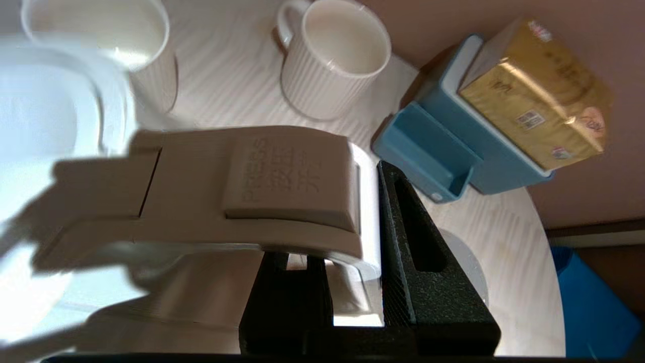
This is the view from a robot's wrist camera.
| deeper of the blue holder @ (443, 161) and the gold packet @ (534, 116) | blue holder |
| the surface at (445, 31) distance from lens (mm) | 401 |
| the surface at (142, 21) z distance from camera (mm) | 270 |
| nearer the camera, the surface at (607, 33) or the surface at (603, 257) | surface at (607, 33) |
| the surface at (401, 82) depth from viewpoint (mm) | 447 |
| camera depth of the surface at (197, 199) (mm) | 70 |
